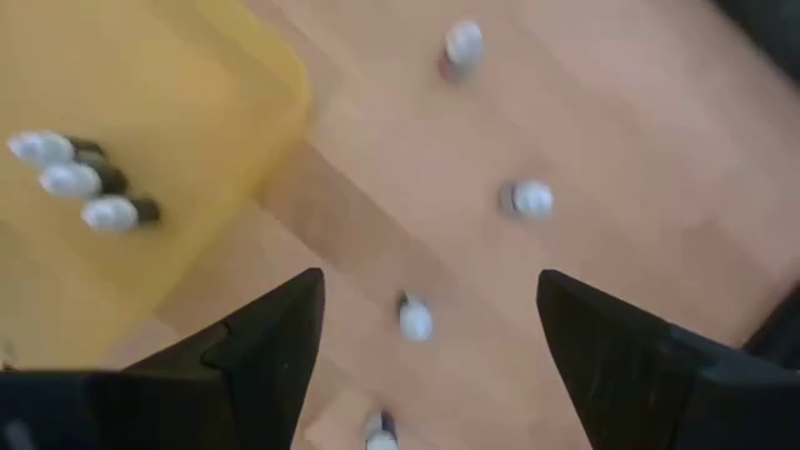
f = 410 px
How much does the small white-capped bottle at (115,213) measure along its longest side?
about 4.4cm
Quick check: width of the small white-capped bottle at (115,213)?
about 1.9cm
Depth comparison between the small white-capped bottle at (115,213) and the yellow tray: which is farther?
the yellow tray
